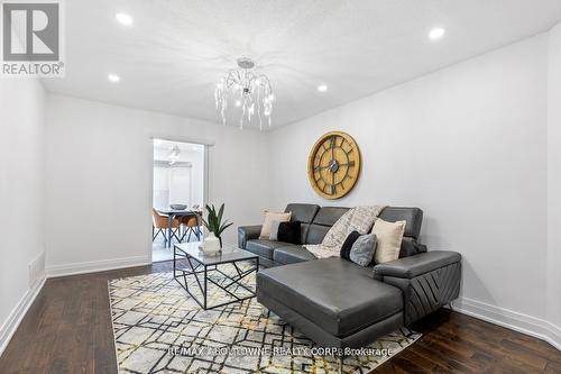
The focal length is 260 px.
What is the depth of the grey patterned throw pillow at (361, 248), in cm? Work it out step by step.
Endpoints: (364, 234), (364, 266)
Physical span ~ 32.4 cm
Span in the image = 266 - 234 = 32 px
Depth = focal length * physical span / span in the image = 260 * 32.4 / 32 = 263.2 cm
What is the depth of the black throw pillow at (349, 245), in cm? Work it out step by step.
Endpoints: (356, 230), (343, 259)
Physical span ~ 33.5 cm
Span in the image = sqrt((356 - 343)**2 + (259 - 230)**2) = 32 px
Depth = focal length * physical span / span in the image = 260 * 33.5 / 32 = 272.2 cm
